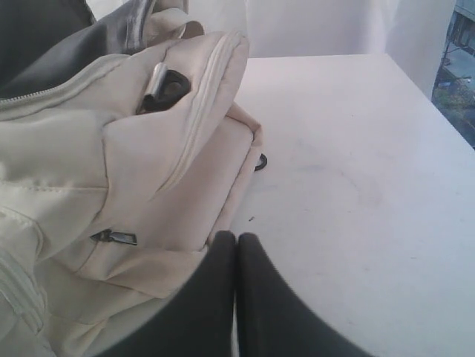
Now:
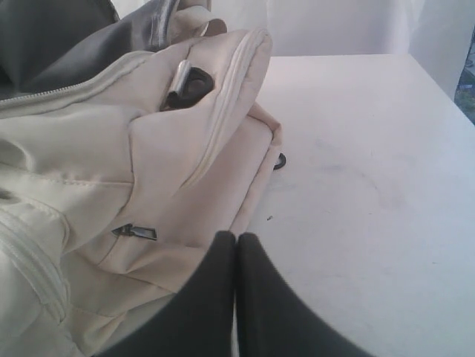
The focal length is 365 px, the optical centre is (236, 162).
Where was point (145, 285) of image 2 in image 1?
[126, 290]
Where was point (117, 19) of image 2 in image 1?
[93, 22]
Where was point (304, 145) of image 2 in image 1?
[285, 145]
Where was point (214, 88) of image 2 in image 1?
[190, 90]
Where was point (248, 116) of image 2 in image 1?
[228, 117]
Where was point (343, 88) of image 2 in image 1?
[322, 88]
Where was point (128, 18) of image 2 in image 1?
[103, 20]
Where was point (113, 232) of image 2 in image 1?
[91, 238]
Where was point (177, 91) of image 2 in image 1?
[153, 93]
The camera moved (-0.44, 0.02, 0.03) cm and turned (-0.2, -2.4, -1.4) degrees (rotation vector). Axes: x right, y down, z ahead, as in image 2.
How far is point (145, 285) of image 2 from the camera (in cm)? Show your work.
Match in image 1: (126, 290)
Lens distortion: small
With the camera's turn undone = (126, 290) rotated by (0.2, 2.4, 1.4) degrees = (140, 285)
Parallax in x = 140 - 145 = -5 px, too small to triangulate
Depth ≈ 26.8 cm
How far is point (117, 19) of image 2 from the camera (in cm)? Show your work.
Match in image 1: (93, 22)
Lens distortion: small
With the camera's turn undone = (93, 22) rotated by (0.2, 2.4, 1.4) degrees = (114, 19)
Parallax in x = 114 - 117 = -3 px, too small to triangulate
Depth ≈ 53.6 cm
